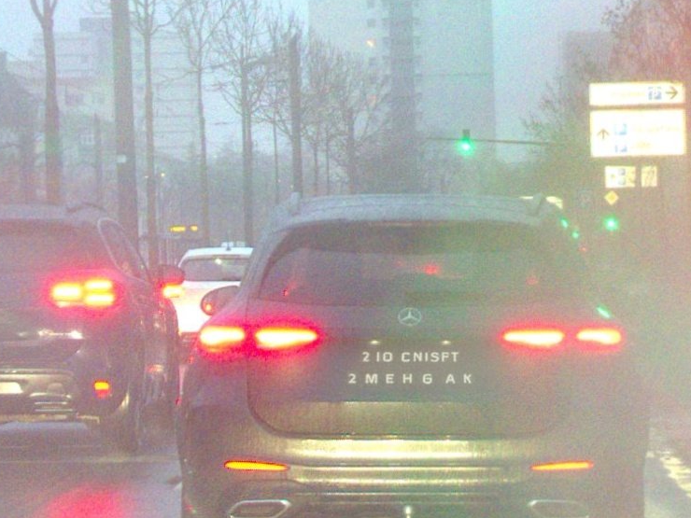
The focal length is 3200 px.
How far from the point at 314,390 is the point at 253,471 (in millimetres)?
375

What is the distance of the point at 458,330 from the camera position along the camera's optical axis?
11.9 meters

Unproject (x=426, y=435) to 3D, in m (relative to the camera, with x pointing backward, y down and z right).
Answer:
(-11.88, 0.65, 0.30)

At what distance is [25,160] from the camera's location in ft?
65.4

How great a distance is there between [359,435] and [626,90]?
55.2 metres

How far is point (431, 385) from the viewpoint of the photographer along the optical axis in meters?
11.9

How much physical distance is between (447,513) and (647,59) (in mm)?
55244

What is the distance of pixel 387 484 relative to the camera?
11845mm

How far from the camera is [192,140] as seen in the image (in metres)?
11.9

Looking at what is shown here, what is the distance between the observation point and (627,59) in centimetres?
6659

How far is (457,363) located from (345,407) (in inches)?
17.5

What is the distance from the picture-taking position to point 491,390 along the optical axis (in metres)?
11.9

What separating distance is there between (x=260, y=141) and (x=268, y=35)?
0.40 m

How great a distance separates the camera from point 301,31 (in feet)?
39.2

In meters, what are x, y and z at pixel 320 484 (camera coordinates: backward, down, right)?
(-11.85, 0.83, -0.09)

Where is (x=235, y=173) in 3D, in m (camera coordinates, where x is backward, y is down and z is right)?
(-11.92, -0.32, -0.41)

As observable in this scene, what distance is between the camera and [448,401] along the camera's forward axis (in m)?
11.9
